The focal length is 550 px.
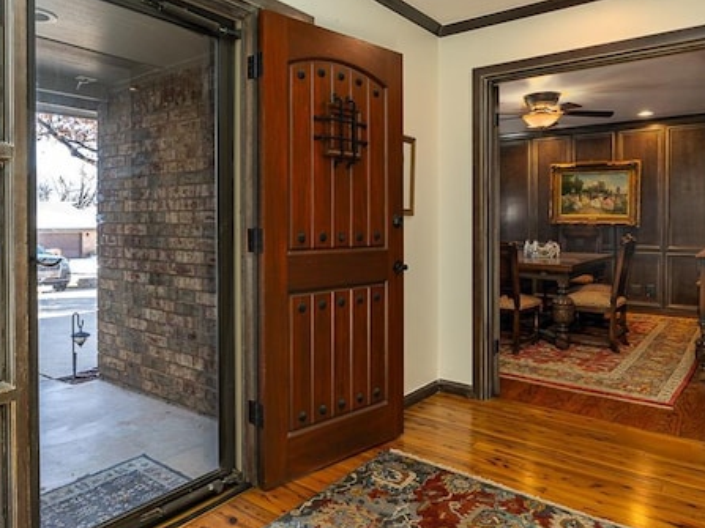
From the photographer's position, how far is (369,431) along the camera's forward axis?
2.81m

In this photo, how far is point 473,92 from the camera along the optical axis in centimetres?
359

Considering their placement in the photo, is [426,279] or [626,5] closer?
[626,5]

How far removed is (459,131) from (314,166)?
1526 millimetres

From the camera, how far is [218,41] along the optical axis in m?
2.44

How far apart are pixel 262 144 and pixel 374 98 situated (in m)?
0.74

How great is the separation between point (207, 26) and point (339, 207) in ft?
3.17

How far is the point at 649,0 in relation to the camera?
2933 mm

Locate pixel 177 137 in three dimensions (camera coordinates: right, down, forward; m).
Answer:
(-0.82, -0.59, 2.61)

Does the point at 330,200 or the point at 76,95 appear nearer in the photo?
the point at 76,95

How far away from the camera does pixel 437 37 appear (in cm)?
372

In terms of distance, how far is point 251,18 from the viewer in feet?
7.83

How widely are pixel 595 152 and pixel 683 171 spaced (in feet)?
3.50

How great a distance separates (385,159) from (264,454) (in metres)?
1.56

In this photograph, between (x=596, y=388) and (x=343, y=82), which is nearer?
(x=343, y=82)

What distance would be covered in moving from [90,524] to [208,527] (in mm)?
427

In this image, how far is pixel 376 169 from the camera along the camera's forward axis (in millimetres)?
2808

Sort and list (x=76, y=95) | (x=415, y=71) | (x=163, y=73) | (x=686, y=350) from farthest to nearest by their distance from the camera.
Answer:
(x=686, y=350) → (x=415, y=71) → (x=163, y=73) → (x=76, y=95)

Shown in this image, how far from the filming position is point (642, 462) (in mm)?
2669

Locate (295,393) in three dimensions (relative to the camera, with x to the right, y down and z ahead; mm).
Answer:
(-257, 589, 2486)

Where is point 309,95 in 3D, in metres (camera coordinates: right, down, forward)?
(-0.19, -0.76, 2.50)

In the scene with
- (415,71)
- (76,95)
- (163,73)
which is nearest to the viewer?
(76,95)

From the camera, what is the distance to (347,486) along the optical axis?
2401mm
